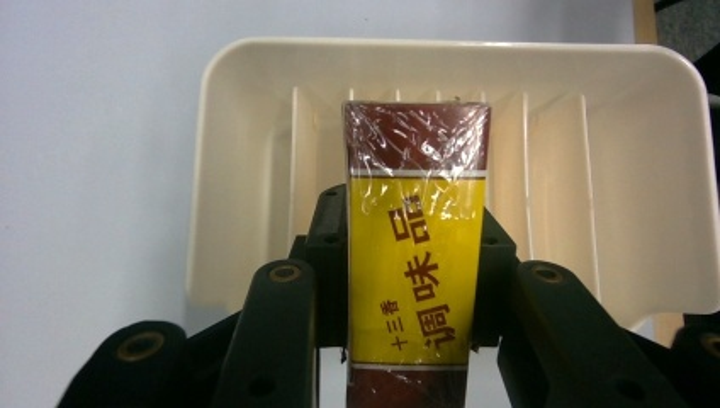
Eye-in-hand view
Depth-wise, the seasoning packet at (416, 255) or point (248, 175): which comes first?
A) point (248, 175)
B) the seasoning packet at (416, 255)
B
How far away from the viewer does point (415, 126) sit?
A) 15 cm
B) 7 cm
B
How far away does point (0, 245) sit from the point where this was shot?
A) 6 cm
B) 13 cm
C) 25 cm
C
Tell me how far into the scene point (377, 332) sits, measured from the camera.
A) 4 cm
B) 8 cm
B
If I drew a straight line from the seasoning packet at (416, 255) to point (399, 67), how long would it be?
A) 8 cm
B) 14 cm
B
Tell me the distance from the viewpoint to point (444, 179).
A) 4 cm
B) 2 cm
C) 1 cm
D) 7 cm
D
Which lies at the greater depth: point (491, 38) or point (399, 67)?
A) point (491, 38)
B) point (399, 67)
A
